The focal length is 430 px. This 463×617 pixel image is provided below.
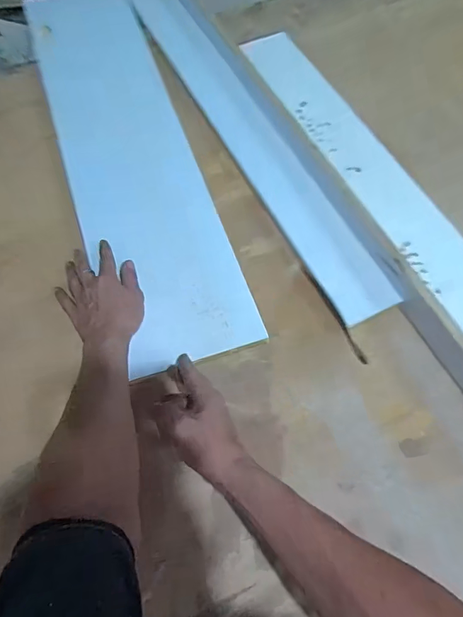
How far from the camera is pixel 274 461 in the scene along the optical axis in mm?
510

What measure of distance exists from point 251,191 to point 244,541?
49.8 centimetres

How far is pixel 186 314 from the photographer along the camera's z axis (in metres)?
0.585

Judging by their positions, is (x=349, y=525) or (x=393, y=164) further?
(x=393, y=164)

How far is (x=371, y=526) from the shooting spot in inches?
19.45

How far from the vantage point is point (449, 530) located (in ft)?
1.600

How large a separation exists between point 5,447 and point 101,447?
0.795 ft

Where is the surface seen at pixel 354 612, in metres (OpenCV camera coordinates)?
(0.092, 0.227, 0.312)

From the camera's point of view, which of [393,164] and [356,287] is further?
[393,164]

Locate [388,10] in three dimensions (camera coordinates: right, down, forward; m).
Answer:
(0.329, -0.621, 0.910)

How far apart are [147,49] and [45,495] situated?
31.91 inches

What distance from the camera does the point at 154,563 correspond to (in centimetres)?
45.9

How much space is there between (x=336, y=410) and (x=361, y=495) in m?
0.104

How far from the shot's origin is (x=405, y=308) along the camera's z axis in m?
0.602

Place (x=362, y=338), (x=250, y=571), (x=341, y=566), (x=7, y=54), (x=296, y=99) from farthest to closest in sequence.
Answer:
(x=7, y=54)
(x=296, y=99)
(x=362, y=338)
(x=250, y=571)
(x=341, y=566)

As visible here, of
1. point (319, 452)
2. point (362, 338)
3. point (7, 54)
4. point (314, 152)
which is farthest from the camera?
point (7, 54)

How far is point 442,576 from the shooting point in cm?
46.9

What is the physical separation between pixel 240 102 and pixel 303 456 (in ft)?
1.942

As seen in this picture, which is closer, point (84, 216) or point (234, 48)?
point (84, 216)

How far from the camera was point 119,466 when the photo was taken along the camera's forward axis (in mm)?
370

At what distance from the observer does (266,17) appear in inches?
36.81

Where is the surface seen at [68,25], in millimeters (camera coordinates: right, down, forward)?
(-310, -537, 837)

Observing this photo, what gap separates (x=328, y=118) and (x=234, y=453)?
61.3 cm
